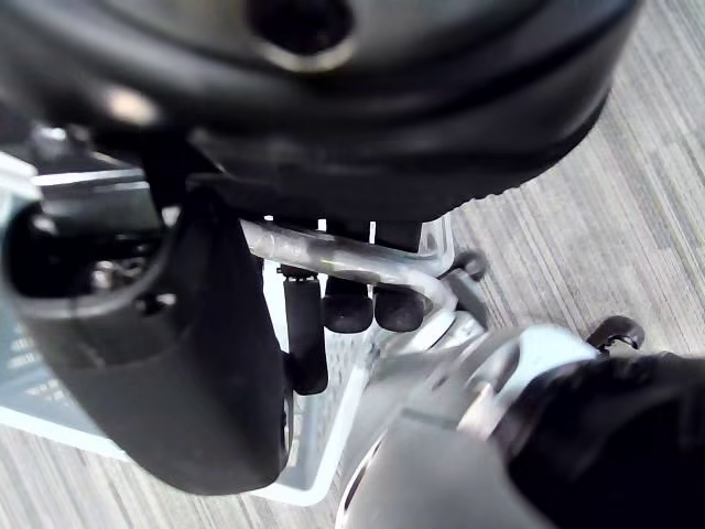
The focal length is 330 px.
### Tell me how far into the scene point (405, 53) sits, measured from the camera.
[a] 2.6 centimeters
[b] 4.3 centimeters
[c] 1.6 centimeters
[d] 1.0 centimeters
[b] 4.3 centimeters

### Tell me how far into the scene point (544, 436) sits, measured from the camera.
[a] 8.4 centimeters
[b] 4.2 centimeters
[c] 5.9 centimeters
[a] 8.4 centimeters

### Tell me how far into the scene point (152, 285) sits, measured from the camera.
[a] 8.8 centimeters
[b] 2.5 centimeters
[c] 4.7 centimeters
[c] 4.7 centimeters

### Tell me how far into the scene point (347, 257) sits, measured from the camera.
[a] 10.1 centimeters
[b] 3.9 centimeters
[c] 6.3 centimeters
[a] 10.1 centimeters

